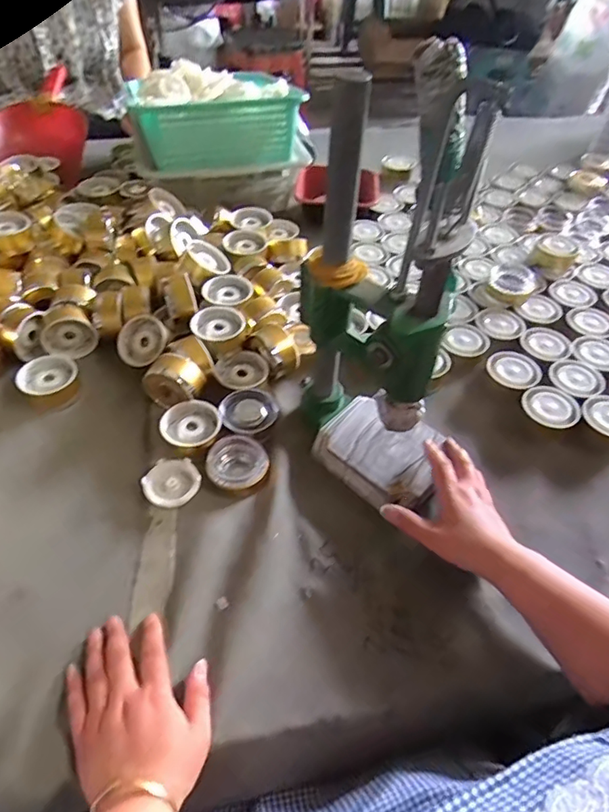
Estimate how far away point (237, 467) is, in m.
0.573
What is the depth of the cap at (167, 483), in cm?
57.8
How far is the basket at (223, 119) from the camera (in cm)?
91.3
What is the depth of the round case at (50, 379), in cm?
66.2
